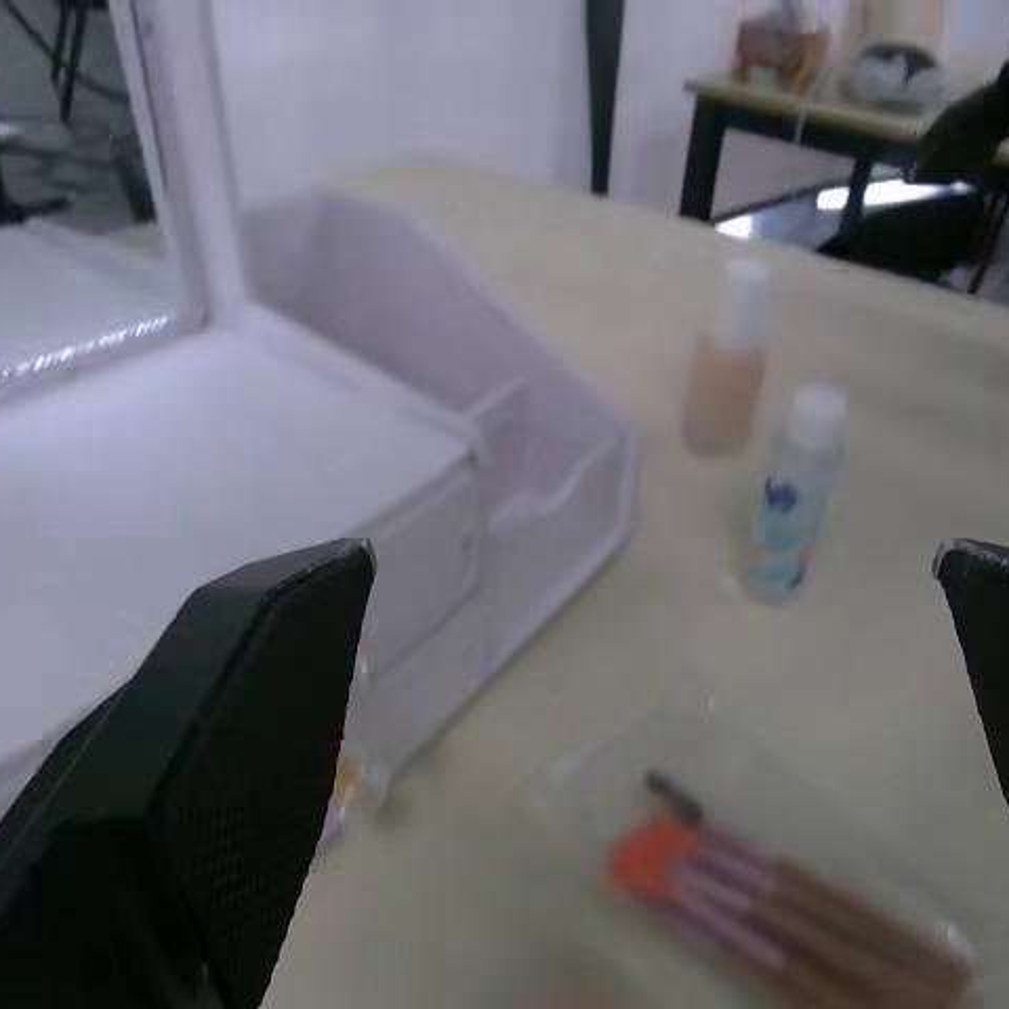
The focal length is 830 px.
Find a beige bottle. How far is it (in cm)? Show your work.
Pixel: (717, 408)
Endpoints: (696, 349), (764, 364)
Size in the image = √((764 − 696)² + (364 − 349)²) = 70 px
Actual size ≈ 3.9 cm
Depth = focal length × actual size ÷ size in the image = 830 × 3.9 ÷ 70 = 46.2 cm
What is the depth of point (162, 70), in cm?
26.9
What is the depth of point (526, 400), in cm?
38.8
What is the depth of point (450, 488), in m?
0.277
